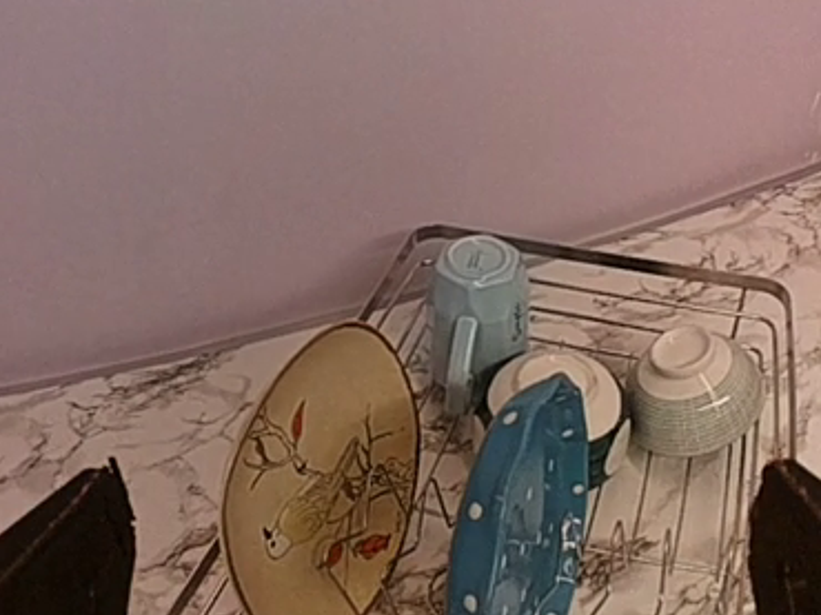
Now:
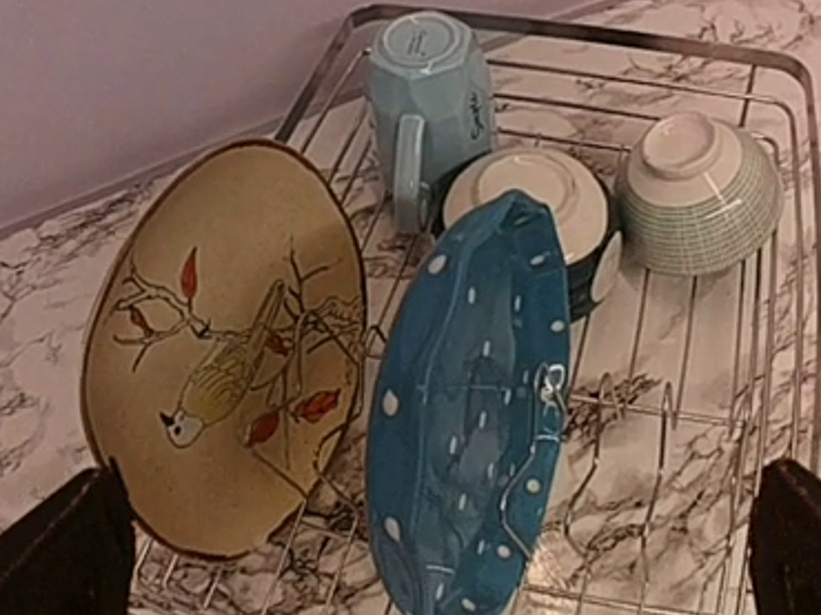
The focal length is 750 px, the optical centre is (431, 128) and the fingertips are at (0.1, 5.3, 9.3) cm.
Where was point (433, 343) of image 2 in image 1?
[507, 475]
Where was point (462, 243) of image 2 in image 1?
[527, 406]
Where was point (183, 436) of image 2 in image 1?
[276, 549]
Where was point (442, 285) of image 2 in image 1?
[512, 434]
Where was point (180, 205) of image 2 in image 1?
[302, 365]
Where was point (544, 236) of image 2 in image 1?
[575, 414]
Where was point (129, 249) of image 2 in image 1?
[268, 392]
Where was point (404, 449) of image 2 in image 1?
[485, 546]
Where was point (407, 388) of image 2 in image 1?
[490, 501]
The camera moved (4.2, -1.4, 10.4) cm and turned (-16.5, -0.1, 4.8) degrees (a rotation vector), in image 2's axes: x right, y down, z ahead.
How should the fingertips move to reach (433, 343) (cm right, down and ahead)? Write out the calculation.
Same point in image 1: (507, 475)
Lens distortion: too large to triangulate
Depth ≈ 24.7 cm
Right of the camera ≈ 0.1 cm
Down from the camera ≈ 7.3 cm
From the fingertips = (right, down, depth) - fingertips = (0.1, 7.3, 24.7) - (0.1, 5.3, 9.3) = (0.0, 2.0, 15.4) cm
If I closed now, would that point be between the fingertips? no
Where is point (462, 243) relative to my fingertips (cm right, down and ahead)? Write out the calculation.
Same point in image 1: (527, 406)
Lens distortion: too large to triangulate
Depth ≈ 27.8 cm
Right of the camera = (x - centre x) × depth / focal length = (462 - 431) × 27.8 / 750 = 1.1 cm
Down from the camera = (y - centre y) × depth / focal length = (243 - 128) × 27.8 / 750 = 4.3 cm
From the fingertips = (right, down, depth) - fingertips = (1.1, 4.3, 27.8) - (0.1, 5.3, 9.3) = (1.0, -1.0, 18.5) cm
If I closed now, would that point be between the fingertips? no
